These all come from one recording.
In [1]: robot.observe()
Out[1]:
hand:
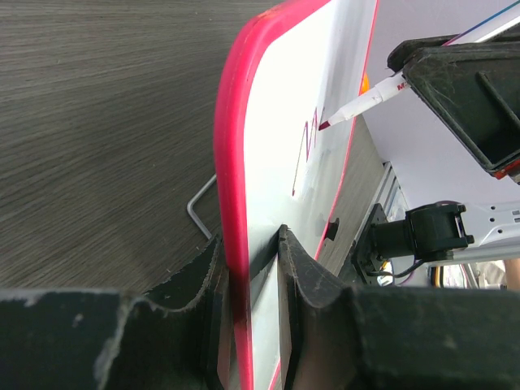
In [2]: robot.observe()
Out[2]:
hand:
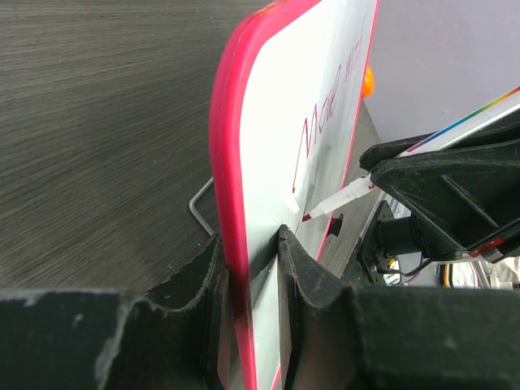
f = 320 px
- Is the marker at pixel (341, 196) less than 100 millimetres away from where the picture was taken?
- no
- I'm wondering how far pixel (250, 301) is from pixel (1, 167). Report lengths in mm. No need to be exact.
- about 164 millimetres
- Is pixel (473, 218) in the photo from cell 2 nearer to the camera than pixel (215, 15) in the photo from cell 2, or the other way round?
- pixel (473, 218) in the photo from cell 2
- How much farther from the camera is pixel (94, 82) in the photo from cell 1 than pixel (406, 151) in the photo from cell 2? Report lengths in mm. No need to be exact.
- 62 millimetres
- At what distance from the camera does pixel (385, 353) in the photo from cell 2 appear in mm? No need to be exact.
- about 32 millimetres
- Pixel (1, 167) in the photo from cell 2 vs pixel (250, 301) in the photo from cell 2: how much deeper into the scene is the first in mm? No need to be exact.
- about 54 millimetres
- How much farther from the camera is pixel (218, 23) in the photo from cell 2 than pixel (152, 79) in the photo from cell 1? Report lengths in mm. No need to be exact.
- 94 millimetres
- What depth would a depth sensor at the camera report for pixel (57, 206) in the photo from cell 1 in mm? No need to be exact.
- about 196 millimetres
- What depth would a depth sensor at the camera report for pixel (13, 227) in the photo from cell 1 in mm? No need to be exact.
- about 176 millimetres
